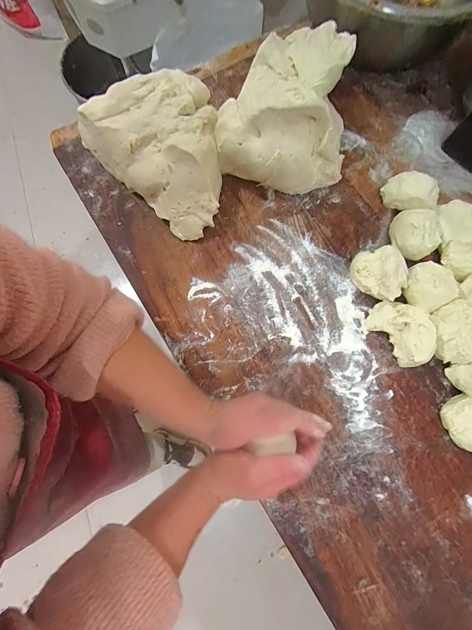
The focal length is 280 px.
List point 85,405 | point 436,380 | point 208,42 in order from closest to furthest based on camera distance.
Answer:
1. point 436,380
2. point 85,405
3. point 208,42

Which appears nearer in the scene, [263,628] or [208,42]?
[208,42]

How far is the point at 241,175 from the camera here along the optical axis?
1.465ft

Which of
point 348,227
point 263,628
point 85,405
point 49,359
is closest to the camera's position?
point 49,359

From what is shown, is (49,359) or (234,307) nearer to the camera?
(49,359)

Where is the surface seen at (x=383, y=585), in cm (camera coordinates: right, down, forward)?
(17.9, 32.9, 34.5)

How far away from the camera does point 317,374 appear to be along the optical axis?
15.73 inches

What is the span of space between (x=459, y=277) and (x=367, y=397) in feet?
0.71

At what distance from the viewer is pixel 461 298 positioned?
1.247ft

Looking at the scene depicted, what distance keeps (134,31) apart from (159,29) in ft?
0.19

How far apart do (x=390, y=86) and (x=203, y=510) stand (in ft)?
2.28

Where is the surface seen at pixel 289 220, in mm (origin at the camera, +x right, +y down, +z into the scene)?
(85, -148, 448)

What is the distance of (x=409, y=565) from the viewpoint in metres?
0.35

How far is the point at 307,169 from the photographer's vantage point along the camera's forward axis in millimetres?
404

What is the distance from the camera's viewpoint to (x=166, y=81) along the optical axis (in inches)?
14.81

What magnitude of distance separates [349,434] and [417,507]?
11.8 cm

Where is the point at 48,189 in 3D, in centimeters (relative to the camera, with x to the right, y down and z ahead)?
(-77.0, -51.6, 116.4)

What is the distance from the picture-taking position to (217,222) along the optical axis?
1.461 ft

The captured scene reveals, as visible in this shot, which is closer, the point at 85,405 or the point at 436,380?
the point at 436,380

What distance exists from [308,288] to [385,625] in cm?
42.2

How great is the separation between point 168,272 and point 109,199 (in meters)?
0.15

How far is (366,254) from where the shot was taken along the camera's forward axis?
0.41 meters

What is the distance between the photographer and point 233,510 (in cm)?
107.5
